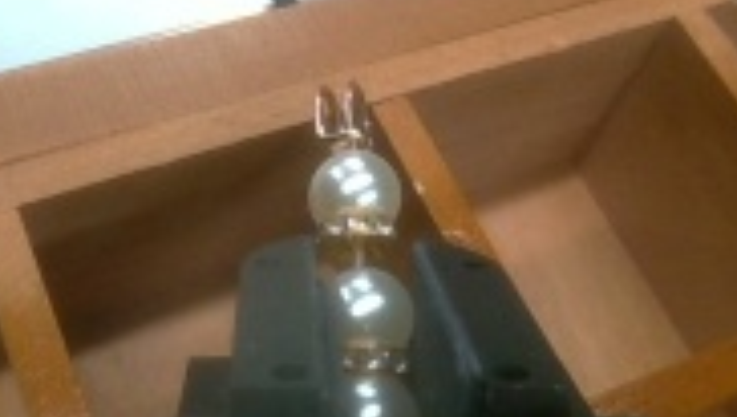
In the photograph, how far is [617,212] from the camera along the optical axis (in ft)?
0.648

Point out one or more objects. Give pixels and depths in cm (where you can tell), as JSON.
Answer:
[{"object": "short pearl strand", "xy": [362, 382]}, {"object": "wooden box", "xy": [30, 382], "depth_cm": 11.2}]

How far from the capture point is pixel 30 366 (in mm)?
113

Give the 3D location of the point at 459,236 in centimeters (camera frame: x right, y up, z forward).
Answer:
(1.3, -0.4, 13.1)

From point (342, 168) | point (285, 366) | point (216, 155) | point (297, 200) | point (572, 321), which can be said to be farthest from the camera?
point (572, 321)

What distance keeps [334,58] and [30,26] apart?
0.086 metres

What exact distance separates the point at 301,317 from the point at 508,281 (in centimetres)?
2.3

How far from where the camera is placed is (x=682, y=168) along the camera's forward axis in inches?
6.95

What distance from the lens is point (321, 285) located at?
0.097 meters

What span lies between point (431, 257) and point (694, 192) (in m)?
0.094

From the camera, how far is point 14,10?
0.196 metres

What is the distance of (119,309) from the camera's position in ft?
0.526

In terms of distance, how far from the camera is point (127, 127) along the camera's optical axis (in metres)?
0.133

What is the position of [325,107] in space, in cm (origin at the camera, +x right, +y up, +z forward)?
(-0.7, 1.6, 14.2)

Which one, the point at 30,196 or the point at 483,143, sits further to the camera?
the point at 483,143

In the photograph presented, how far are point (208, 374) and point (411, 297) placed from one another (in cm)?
2.5

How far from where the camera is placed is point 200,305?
0.171 m
